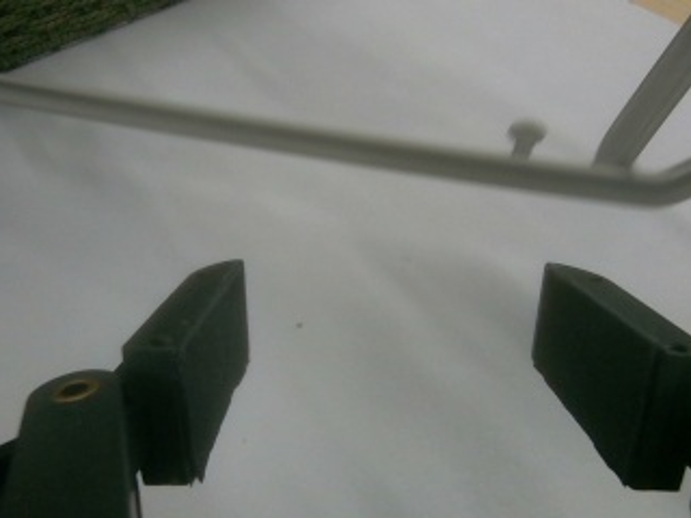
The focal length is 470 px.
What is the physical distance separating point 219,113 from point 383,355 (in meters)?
0.176

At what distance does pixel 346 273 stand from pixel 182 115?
14.3 centimetres

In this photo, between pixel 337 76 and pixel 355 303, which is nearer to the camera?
pixel 355 303

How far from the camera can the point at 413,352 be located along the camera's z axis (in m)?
0.206

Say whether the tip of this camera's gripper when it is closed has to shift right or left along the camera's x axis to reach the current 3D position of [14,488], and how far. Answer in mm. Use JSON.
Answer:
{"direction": "left", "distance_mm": 45}

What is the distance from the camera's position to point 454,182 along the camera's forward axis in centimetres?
25.7

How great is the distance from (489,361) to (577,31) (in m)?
0.270

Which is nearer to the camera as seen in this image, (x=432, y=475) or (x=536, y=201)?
(x=432, y=475)

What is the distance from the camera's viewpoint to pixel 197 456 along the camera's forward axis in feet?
0.236

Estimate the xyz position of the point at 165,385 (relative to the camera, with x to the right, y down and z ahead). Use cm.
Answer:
(-2.6, 1.8, 6.7)

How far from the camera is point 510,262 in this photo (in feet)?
0.760

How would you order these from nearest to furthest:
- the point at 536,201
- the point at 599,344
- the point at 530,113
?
the point at 599,344
the point at 536,201
the point at 530,113

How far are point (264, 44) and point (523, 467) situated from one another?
296 millimetres

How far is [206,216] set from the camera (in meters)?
0.243

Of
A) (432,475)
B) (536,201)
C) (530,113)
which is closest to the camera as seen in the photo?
(432,475)

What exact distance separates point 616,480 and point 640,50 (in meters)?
0.293

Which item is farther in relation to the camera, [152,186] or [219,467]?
[152,186]

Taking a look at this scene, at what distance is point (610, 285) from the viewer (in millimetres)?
86

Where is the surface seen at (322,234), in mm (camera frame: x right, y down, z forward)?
(-11, -13, 238)

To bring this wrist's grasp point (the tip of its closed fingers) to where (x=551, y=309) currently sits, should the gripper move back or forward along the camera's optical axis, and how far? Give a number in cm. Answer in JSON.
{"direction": "back", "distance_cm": 1.9}

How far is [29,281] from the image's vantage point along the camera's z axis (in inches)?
8.71

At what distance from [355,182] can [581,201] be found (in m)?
0.123

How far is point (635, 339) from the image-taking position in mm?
71

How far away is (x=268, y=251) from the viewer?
23.3cm

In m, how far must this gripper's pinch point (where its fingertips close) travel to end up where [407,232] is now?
0.131

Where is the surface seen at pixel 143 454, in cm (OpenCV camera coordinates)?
(-3.0, 2.9, 7.0)

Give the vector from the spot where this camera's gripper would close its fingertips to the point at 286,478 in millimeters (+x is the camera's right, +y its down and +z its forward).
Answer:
(-32, 77, 66)
